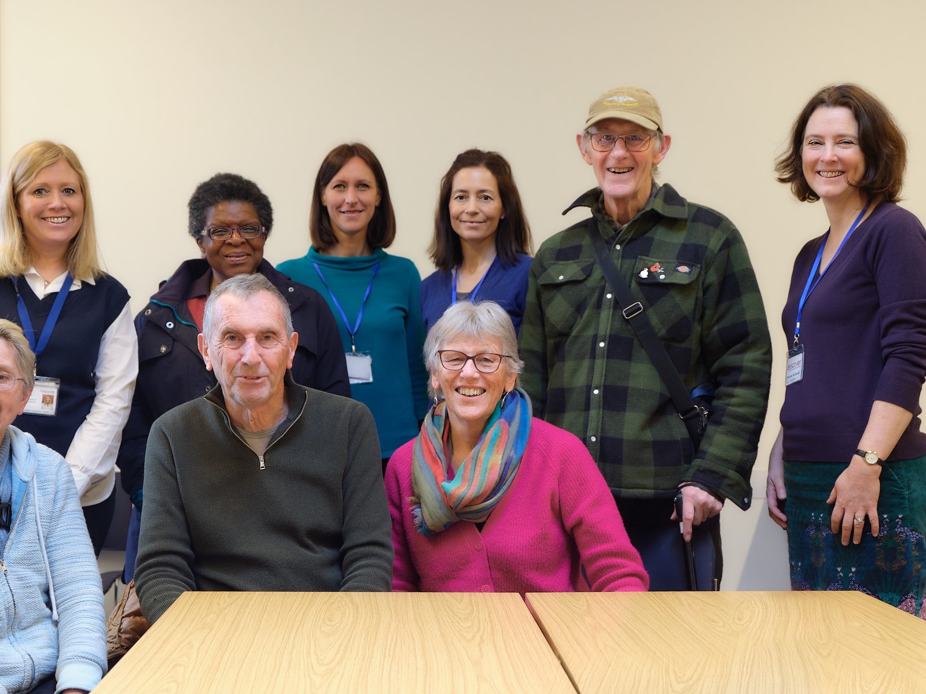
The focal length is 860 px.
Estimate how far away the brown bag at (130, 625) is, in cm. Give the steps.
Edge pixels: (134, 580), (110, 669)
Actual span ≈ 22.6 cm
Span in pixels = √((134 - 110)² + (669 - 580)²) = 92 px
Depth = focal length · actual span / span in pixels = 860 · 22.6 / 92 = 211.3 cm
